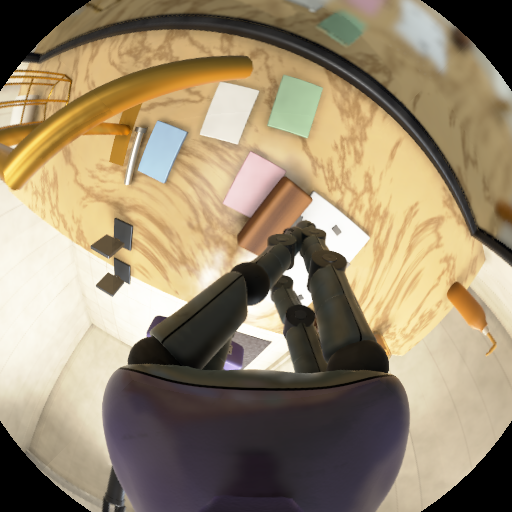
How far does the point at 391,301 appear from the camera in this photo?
0.371 m

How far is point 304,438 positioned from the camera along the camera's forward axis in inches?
0.69

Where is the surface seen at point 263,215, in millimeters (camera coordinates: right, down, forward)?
(10, -54, 242)

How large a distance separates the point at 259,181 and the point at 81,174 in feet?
1.252

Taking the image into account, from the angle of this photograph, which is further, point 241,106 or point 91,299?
point 91,299

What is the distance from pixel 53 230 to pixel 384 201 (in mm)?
2425

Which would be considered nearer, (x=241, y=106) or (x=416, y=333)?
(x=241, y=106)

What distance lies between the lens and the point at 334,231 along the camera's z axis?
278 millimetres

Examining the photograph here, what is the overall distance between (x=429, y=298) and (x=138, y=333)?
296.0 centimetres

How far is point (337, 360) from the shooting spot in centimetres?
4.0

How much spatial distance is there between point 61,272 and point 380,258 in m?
2.752

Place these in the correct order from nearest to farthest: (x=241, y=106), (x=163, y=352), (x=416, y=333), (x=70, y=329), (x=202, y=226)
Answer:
(x=163, y=352), (x=241, y=106), (x=202, y=226), (x=416, y=333), (x=70, y=329)

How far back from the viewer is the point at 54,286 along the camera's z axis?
1.182 meters

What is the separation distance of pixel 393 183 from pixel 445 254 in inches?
11.53

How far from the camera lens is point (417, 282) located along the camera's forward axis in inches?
13.43

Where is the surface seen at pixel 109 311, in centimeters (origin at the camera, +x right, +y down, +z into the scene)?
(-205.0, 77.7, 191.0)

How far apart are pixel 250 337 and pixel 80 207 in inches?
76.13

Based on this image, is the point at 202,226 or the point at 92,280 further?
the point at 92,280

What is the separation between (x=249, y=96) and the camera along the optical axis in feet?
0.607

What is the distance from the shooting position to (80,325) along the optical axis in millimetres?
1817

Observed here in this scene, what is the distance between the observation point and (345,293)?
6.1 cm

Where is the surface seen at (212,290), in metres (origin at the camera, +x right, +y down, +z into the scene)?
(-0.015, 0.012, 0.061)

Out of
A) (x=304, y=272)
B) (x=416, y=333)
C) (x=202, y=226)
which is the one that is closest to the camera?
(x=202, y=226)
